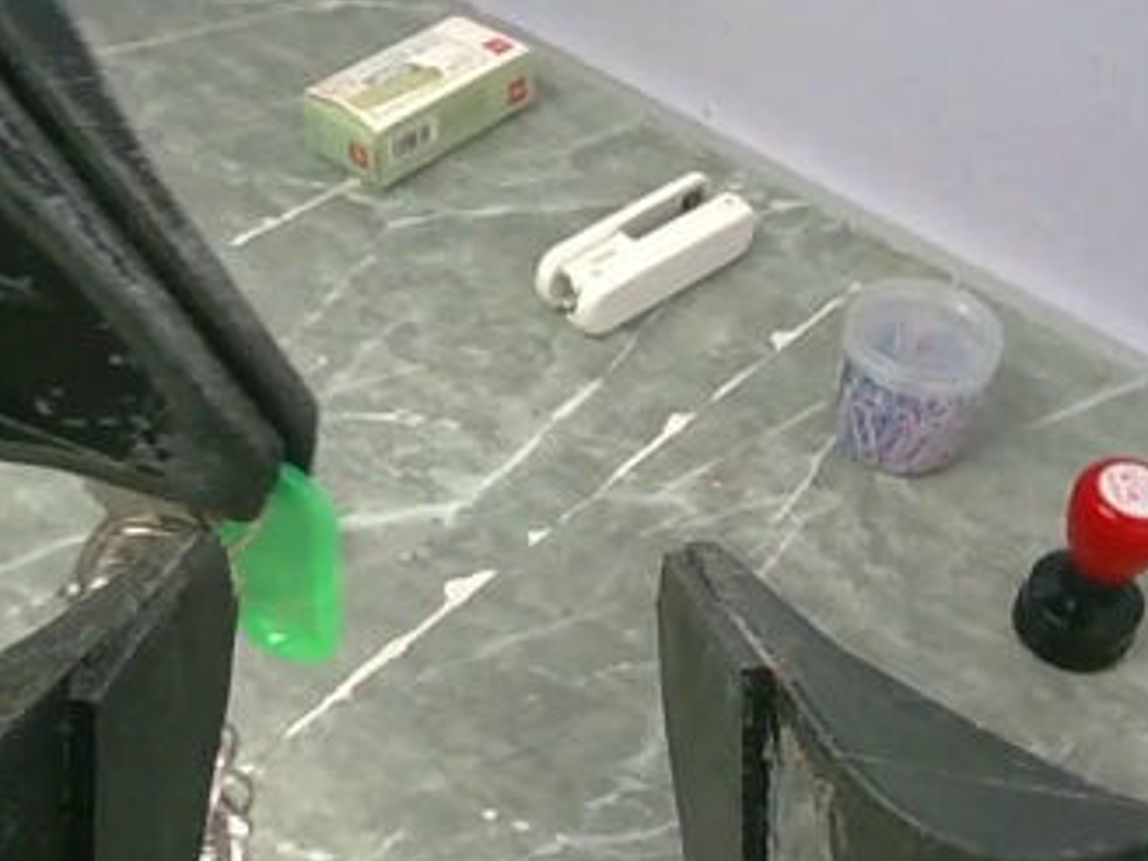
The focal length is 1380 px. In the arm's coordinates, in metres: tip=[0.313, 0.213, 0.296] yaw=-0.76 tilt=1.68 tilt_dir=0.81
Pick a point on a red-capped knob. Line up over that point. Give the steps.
Red-capped knob: pixel (1128, 509)
Spot straight below the gripper: below the image
Error right in the image ≈ 0.204 m
Error up in the image ≈ 0.194 m
Image right, in the arm's axes = (cos(yaw), sin(yaw)) = (cos(-0.76), sin(-0.76)) = (0.725, -0.689)
Image up, in the arm's axes = (-sin(yaw), cos(yaw)) = (0.689, 0.725)
Move = error right × image right + error up × image up = 0.204 × (0.725, -0.689) + 0.194 × (0.689, 0.725) = (0.282, 0.000) m
New position = tip + move = (0.313, 0.213) + (0.282, 0.000) = (0.595, 0.213) m
Length of the move = √(0.282² + 0.000²) = 0.282 m
Already lined up (within 0.02 m)? 0.282 ≥ 0.02, so no
